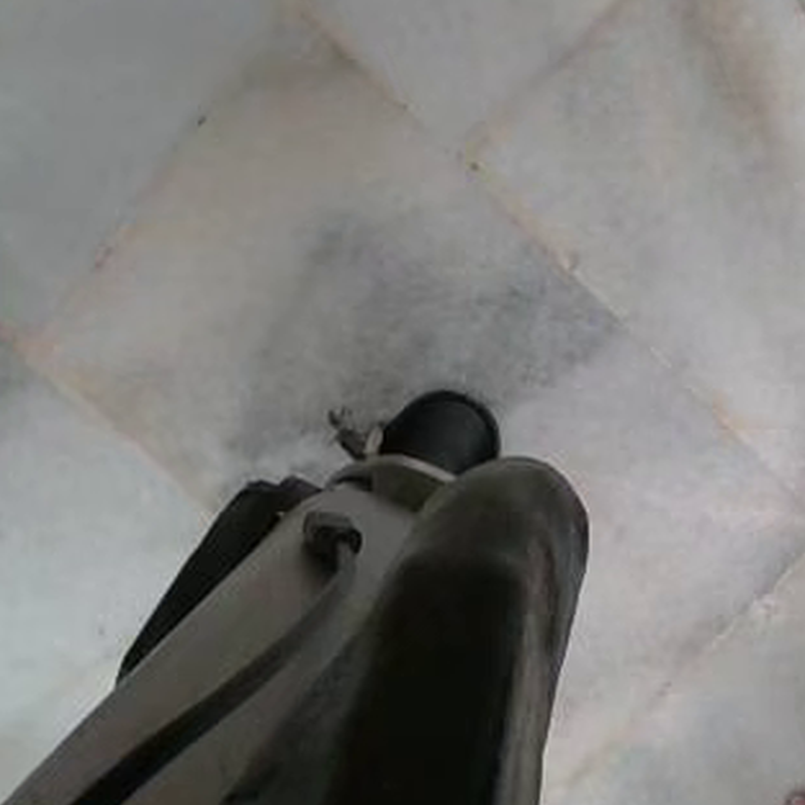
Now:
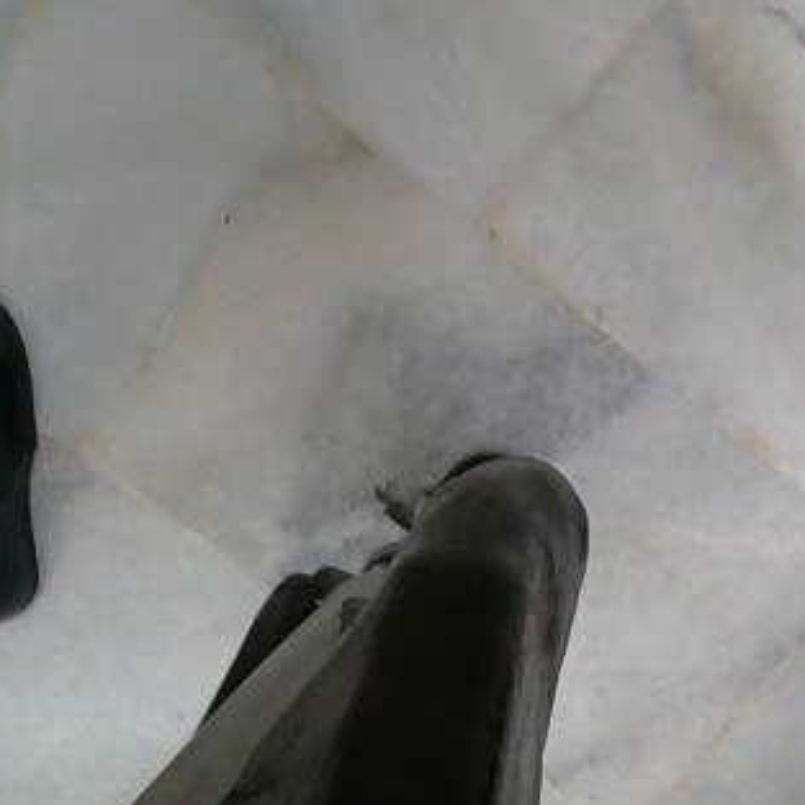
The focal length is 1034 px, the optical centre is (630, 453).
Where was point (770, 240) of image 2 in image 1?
[752, 205]
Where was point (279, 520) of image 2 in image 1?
[224, 439]
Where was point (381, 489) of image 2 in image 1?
[335, 416]
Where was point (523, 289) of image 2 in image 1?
[500, 227]
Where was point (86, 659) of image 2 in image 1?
[6, 565]
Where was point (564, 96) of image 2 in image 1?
[561, 35]
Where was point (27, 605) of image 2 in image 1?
out of view
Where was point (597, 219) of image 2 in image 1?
[582, 165]
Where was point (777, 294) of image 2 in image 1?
[755, 260]
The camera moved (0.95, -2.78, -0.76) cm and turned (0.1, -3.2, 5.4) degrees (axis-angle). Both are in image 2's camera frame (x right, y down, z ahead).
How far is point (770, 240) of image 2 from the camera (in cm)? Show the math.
In image 1: (752, 205)
Lens distortion: small
Without the rotation = (752, 205) rotated by (-0.1, 3.2, -5.4) degrees = (787, 192)
Parallax in y = 192 - 240 = -48 px
Pixels from centre = 192 - 453 = -261 px
Depth = (focal length × move down - pixels from centre × move ahead) / parallax = (1034 × (-2.78) - (-261) × (-0.76)) / (-48) = (-2874.52 - 198.36) / (-48) = -3072.88 / (-48) = 64.0 cm
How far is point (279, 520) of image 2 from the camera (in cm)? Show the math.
In image 1: (224, 439)
Lens distortion: small
Without the rotation = (224, 439) rotated by (-0.1, 3.2, -5.4) degrees = (290, 476)
Parallax in y = 476 - 520 = -44 px
Pixels from centre = 476 - 453 = 23 px
Depth = (focal length × move down - pixels from centre × move ahead) / parallax = (1034 × (-2.78) - 23 × (-0.76)) / (-44) = (-2874.52 - (-17.48)) / (-44) = -2857.04 / (-44) = 64.9 cm
